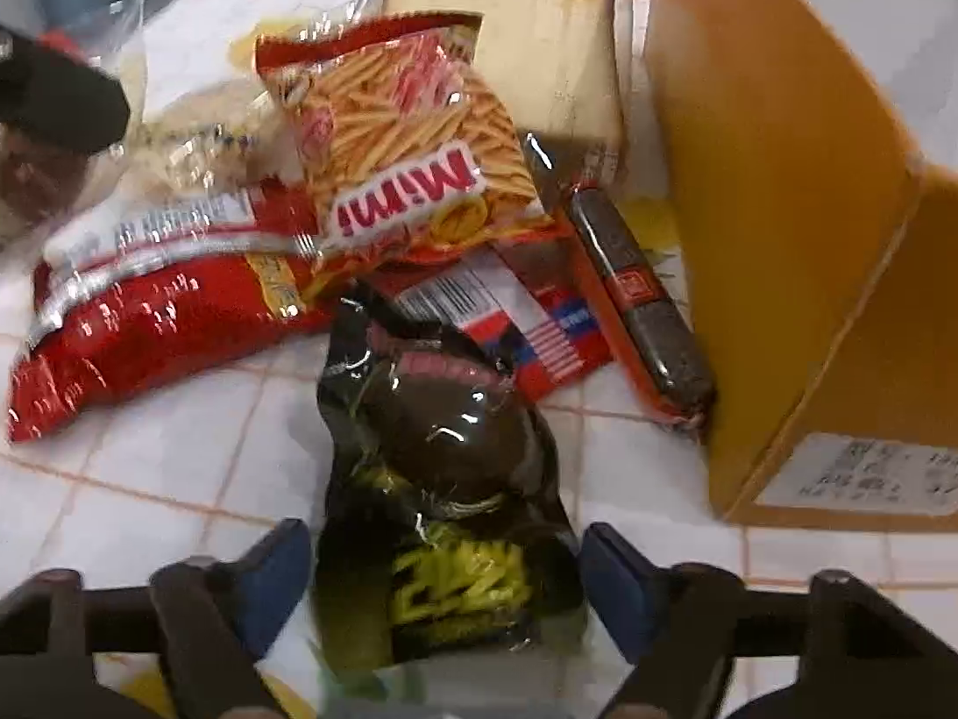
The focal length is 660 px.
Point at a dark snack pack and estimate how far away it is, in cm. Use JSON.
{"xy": [449, 544], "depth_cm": 11.8}
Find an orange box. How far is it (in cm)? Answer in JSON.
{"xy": [917, 180], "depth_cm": 7.4}
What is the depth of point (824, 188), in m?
0.107
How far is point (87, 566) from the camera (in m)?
0.165
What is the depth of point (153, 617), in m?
0.079
